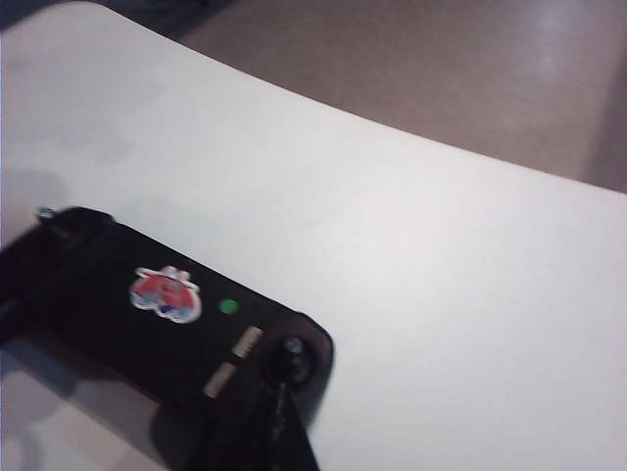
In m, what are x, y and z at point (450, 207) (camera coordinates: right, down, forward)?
(0.103, -0.021, 0.350)

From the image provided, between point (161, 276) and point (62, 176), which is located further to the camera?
point (62, 176)

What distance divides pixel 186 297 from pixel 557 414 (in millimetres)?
229

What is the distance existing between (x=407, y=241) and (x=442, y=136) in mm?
1259

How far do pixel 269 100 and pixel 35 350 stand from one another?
277 millimetres

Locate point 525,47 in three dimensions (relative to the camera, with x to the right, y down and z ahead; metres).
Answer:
(0.834, -0.752, 1.808)

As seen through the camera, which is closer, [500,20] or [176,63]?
[176,63]

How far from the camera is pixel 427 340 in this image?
28.6 cm

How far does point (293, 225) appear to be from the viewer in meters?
0.338

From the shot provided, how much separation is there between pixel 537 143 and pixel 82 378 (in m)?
1.536

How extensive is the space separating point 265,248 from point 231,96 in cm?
17.7

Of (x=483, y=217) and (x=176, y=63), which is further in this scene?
(x=176, y=63)

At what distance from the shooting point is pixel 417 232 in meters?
0.336

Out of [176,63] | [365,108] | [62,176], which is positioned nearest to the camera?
[62,176]

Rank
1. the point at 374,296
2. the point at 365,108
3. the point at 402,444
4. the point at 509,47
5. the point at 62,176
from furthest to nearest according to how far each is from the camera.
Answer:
the point at 509,47
the point at 365,108
the point at 62,176
the point at 374,296
the point at 402,444

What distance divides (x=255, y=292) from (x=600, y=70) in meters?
1.949

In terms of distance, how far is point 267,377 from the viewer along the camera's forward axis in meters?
0.231

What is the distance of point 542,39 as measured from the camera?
6.048ft

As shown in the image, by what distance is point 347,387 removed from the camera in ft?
0.879

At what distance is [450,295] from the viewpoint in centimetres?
30.5

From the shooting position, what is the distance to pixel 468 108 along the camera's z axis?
1583mm

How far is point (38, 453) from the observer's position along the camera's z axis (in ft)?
0.801

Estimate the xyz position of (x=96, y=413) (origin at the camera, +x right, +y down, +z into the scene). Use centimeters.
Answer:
(-12.8, 10.3, 25.7)
